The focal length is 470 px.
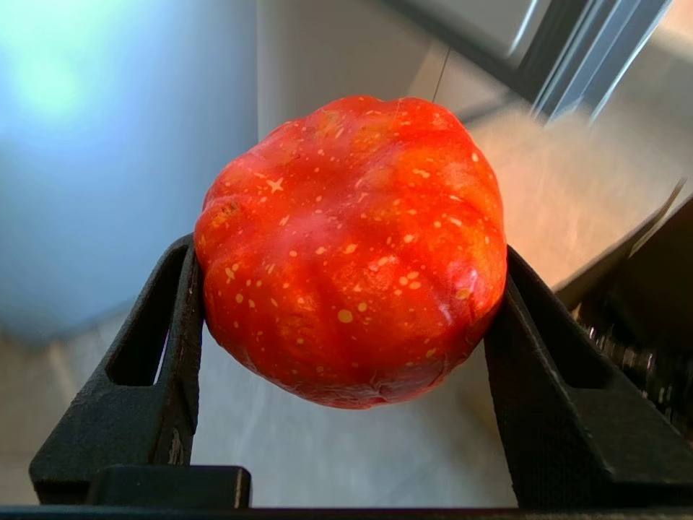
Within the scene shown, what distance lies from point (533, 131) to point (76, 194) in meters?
1.55

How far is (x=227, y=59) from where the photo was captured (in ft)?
2.63

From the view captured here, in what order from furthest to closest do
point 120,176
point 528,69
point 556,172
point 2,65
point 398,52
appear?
point 556,172 → point 398,52 → point 120,176 → point 2,65 → point 528,69

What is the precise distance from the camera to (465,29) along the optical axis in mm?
391

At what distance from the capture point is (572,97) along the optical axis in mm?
377

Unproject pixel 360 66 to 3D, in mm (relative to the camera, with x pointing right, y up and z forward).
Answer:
(30, 460, 1117)

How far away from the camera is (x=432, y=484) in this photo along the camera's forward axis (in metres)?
0.98

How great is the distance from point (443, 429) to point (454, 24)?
87.9 centimetres

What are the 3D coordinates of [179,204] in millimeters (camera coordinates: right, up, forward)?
(-355, 117, 961)

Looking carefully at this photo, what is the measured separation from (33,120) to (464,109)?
1.27m

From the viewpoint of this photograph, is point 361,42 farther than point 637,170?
No

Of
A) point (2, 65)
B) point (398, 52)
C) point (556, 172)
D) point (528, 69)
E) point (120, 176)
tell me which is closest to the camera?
point (528, 69)

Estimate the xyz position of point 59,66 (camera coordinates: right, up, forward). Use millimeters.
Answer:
(-411, 278, 631)

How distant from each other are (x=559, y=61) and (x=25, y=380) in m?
1.14

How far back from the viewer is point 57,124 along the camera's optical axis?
68.5cm

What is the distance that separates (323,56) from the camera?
3.339ft

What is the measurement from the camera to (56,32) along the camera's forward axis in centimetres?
60.2

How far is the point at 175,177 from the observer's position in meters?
0.90

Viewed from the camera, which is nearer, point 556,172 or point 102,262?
point 102,262

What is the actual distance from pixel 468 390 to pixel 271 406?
0.46 metres

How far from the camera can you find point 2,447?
887 millimetres

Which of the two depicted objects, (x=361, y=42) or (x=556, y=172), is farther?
(x=556, y=172)

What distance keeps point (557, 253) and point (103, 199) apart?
1.24 meters
